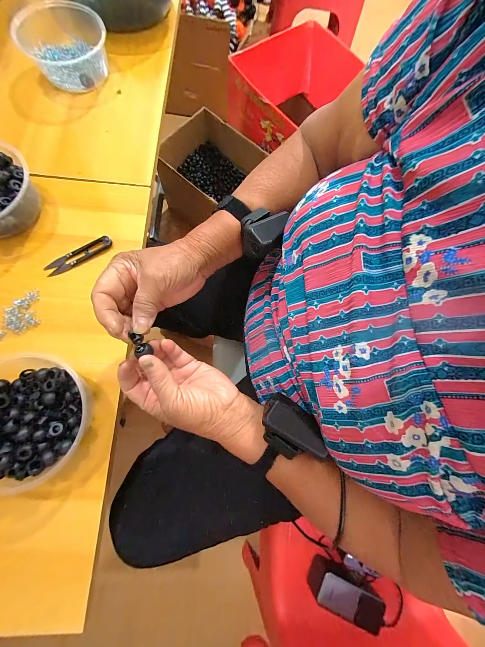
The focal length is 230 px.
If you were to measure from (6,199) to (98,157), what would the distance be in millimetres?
221

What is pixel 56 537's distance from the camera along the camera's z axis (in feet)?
0.905

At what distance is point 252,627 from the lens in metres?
0.720

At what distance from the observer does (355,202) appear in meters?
0.175

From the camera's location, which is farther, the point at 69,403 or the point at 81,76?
the point at 81,76

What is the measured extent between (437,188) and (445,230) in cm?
2.4

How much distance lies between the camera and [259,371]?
310 mm

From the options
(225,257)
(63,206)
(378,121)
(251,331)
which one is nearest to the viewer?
(378,121)

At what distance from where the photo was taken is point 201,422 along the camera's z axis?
0.230 m

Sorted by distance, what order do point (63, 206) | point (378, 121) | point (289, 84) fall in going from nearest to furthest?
point (378, 121), point (63, 206), point (289, 84)

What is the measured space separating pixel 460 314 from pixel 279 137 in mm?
802

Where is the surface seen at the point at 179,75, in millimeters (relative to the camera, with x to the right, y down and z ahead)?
(-246, -960, 897)

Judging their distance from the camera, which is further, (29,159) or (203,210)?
(203,210)

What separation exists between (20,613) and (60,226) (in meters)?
0.483

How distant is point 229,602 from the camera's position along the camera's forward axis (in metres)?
0.785

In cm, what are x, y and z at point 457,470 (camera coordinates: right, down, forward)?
(12.0, 8.2, 12.9)

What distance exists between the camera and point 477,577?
0.474 feet

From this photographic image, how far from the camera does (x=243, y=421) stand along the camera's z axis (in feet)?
0.797

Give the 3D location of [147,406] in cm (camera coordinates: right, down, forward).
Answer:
(-10.5, 9.2, 25.4)

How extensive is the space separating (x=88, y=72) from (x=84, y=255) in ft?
1.171

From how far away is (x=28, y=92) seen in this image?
41.1 cm

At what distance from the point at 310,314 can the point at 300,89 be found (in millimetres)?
1111

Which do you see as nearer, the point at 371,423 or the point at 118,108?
the point at 371,423
